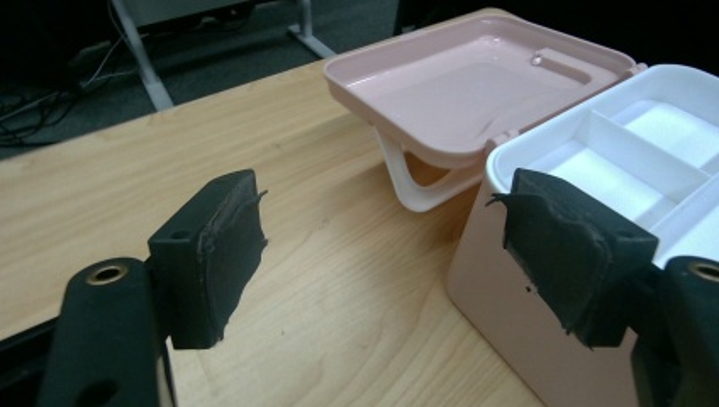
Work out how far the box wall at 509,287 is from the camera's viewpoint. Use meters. 0.213 meters
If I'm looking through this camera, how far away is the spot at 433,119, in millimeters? 283 millimeters
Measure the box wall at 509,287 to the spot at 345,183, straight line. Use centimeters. 19.0 centimeters
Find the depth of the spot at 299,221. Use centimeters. 32.7 centimeters
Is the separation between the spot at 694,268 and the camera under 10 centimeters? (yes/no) yes
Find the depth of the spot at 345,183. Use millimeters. 359 millimeters
